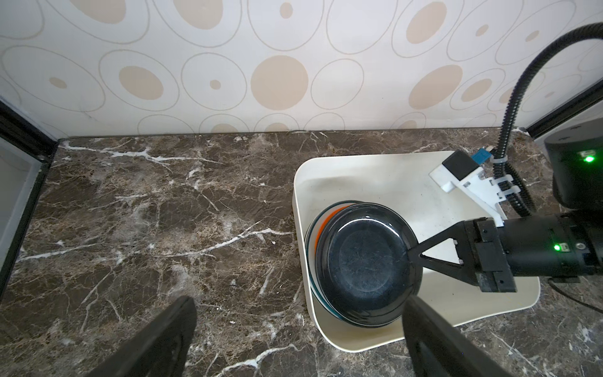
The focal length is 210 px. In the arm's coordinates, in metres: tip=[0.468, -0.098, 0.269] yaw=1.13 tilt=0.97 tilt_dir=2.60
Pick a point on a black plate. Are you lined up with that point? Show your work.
Black plate: pixel (367, 278)
Going straight down, the gripper lands at: (271, 311)
Offset right in the image ≈ 0.137 m
Offset up in the image ≈ 0.039 m
Image right, in the arm's axes = (cos(yaw), sin(yaw)) = (cos(1.13), sin(1.13)) = (0.427, 0.904)
Image up, in the arm's axes = (-sin(yaw), cos(yaw)) = (-0.904, 0.427)
Move = offset right × image right + offset up × image up = 0.137 × (0.427, 0.904) + 0.039 × (-0.904, 0.427) = (0.023, 0.141) m
New position = tip + move = (0.468, -0.098) + (0.023, 0.141) = (0.491, 0.043) m
Length of the move = √(0.023² + 0.141²) = 0.143 m
Lined up (within 0.02 m)? 0.143 ≥ 0.02, so no
